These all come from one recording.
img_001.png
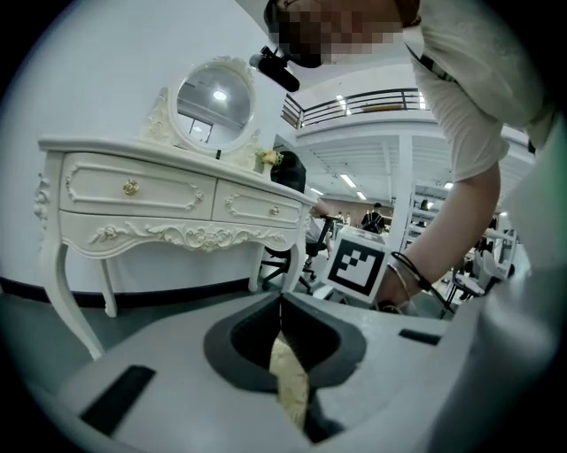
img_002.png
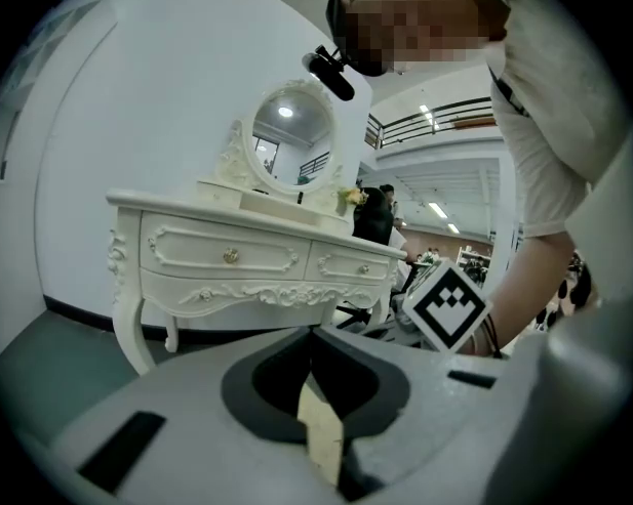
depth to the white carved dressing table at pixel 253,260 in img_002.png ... 0.34 meters.
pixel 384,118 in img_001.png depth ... 1.71 meters.
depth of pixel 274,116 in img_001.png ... 0.85 meters.
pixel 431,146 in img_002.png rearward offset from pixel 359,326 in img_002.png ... 0.84 meters.
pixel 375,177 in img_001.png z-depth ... 3.92 meters.
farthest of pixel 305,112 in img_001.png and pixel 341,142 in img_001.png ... Pixel 305,112 in img_001.png.
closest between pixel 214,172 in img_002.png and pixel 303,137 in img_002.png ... Pixel 214,172 in img_002.png.
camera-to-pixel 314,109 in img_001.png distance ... 3.03 meters.
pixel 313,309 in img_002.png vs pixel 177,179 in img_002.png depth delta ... 0.56 meters.
